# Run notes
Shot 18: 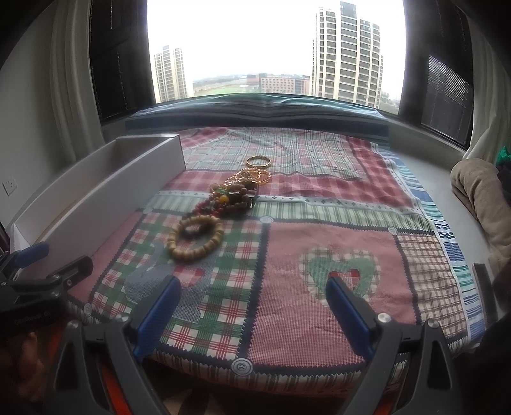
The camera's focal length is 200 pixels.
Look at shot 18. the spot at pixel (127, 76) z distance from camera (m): 0.67
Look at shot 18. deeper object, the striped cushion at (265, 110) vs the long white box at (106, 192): striped cushion
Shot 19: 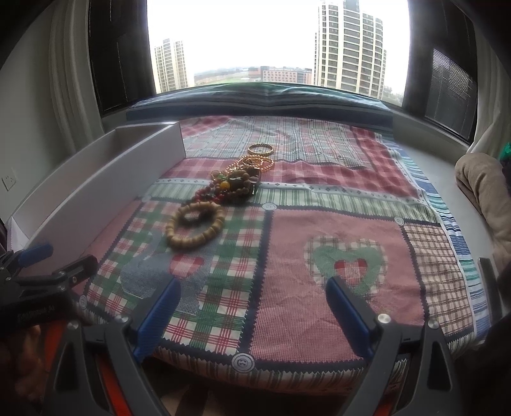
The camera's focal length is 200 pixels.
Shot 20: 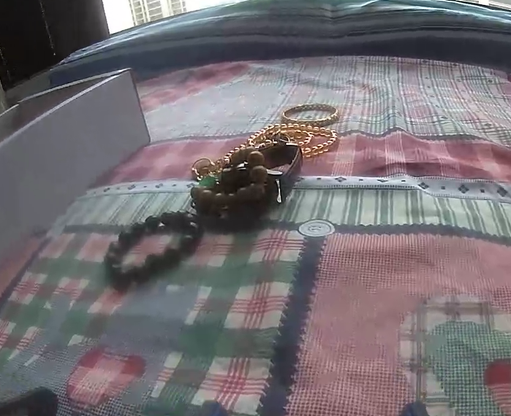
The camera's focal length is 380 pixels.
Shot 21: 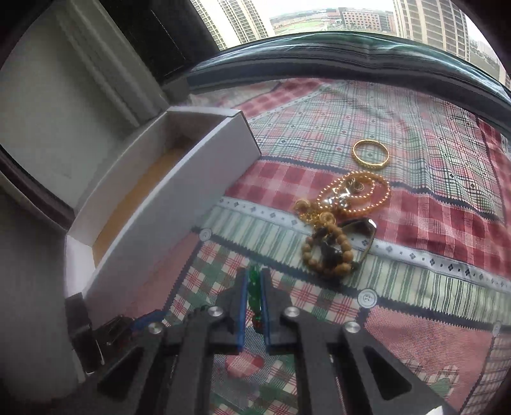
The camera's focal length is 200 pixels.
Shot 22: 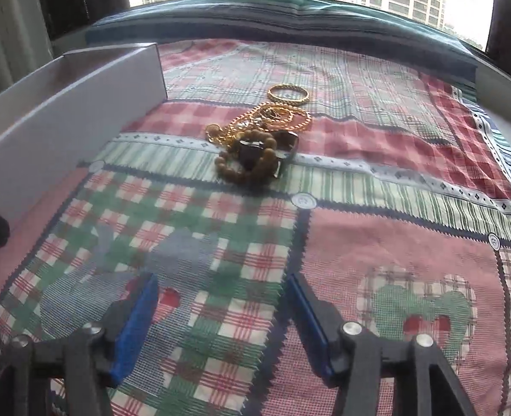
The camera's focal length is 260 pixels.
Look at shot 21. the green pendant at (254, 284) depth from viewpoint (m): 0.12
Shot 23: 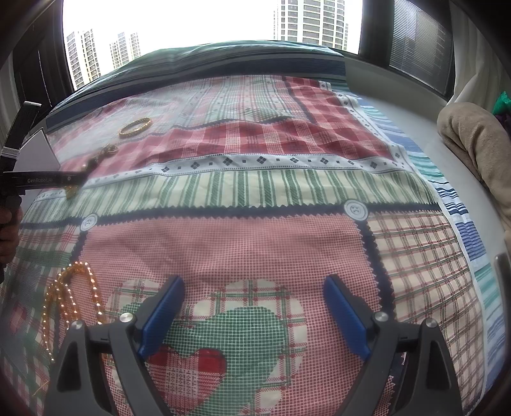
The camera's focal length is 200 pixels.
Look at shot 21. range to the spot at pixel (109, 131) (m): 0.82
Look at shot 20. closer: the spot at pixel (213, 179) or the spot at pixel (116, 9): spot at pixel (213, 179)
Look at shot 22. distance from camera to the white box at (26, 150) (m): 0.19
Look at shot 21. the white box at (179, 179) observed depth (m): 0.25
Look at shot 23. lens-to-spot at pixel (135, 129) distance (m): 0.27
